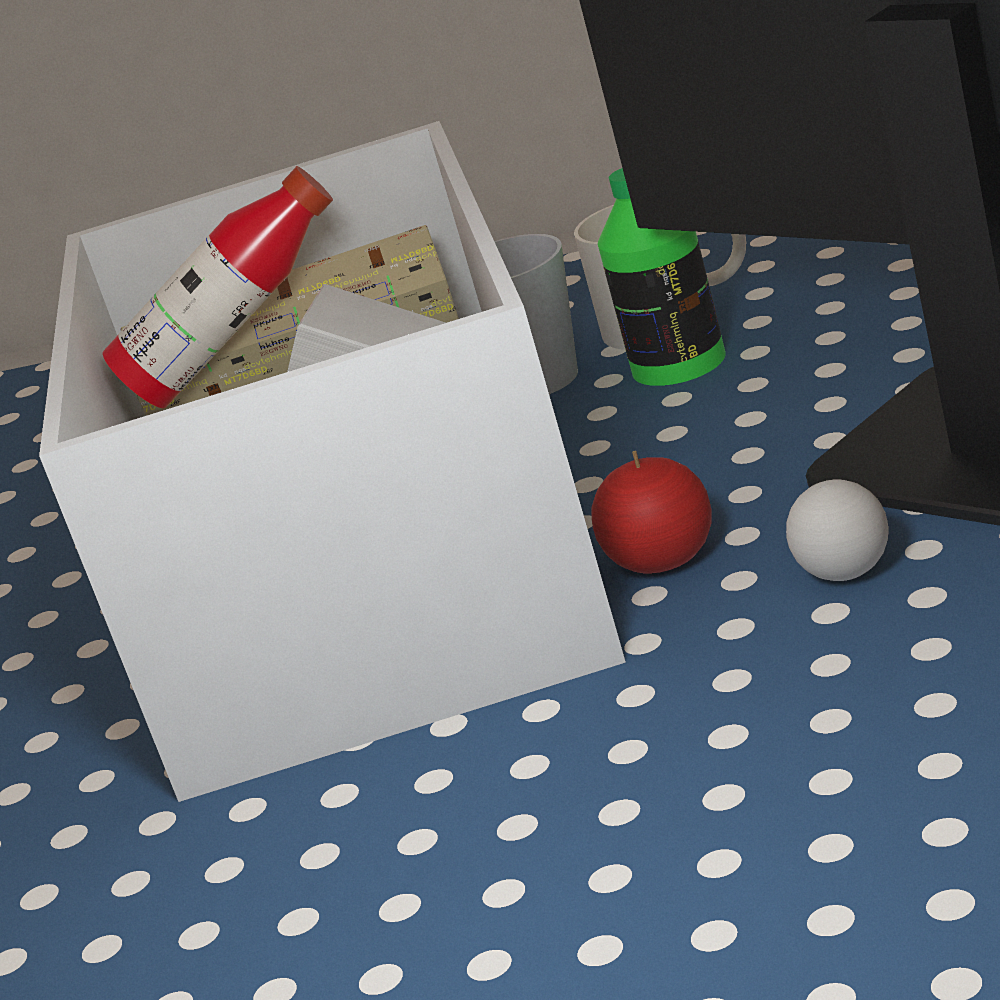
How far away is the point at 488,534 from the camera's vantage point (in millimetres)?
1193

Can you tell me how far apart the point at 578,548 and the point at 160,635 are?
22.9 centimetres

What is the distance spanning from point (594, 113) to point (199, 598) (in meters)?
3.202

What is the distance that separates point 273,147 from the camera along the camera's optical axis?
4376 millimetres

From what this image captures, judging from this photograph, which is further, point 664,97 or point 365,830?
point 664,97

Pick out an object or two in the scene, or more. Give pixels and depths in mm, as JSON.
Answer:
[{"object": "bottle", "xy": [215, 291], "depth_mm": 1332}]

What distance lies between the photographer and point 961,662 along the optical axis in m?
1.146

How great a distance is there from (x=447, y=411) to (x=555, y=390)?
44.1 cm

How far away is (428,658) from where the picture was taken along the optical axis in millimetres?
1218

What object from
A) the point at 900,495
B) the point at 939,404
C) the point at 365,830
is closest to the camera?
the point at 365,830

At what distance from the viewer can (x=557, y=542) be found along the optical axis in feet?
3.938

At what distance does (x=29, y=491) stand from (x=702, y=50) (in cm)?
65.5

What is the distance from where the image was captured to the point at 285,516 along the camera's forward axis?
1.172 m

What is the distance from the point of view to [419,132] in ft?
4.849

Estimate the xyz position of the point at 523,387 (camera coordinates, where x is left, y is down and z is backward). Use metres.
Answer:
(-0.012, -0.059, -1.161)

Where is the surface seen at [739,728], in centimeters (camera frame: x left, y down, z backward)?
(-12.4, 11.8, -114.8)

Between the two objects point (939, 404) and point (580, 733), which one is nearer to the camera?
point (580, 733)

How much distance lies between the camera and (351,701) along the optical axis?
1222 millimetres
